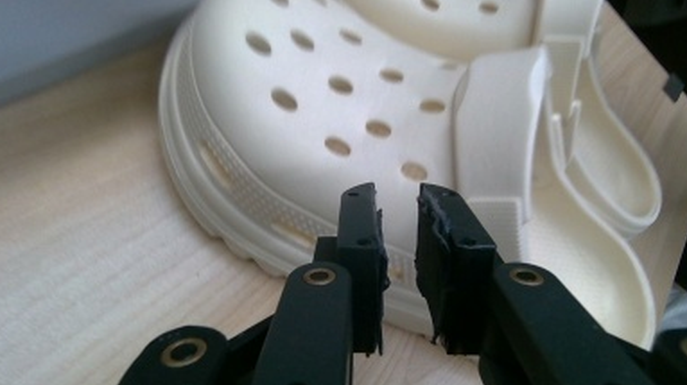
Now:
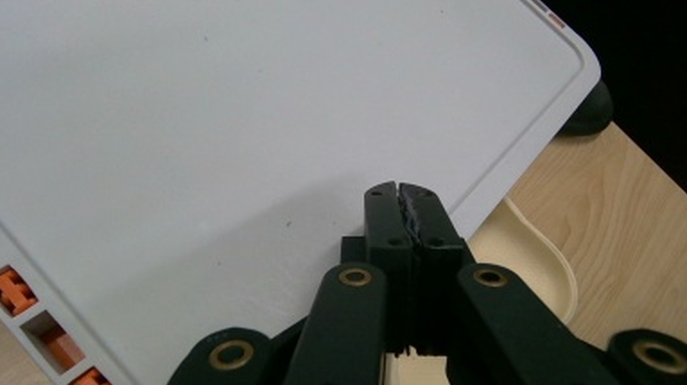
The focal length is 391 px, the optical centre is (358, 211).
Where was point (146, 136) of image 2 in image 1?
out of view
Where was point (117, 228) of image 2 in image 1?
out of view
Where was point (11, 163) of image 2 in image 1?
out of view
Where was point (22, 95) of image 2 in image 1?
out of view
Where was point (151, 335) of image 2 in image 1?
out of view
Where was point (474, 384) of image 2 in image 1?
on the gripper
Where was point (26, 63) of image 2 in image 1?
out of view
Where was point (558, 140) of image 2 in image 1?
out of view
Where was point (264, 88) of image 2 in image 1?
out of view
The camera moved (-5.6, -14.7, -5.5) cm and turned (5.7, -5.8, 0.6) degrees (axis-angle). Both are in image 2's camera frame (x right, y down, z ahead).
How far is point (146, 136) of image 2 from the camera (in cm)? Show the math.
In image 1: out of view, so can't triangulate
Estimated depth: about 10.4 cm
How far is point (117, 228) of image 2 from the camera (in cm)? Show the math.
In image 1: out of view, so can't triangulate
Estimated depth: about 9.2 cm
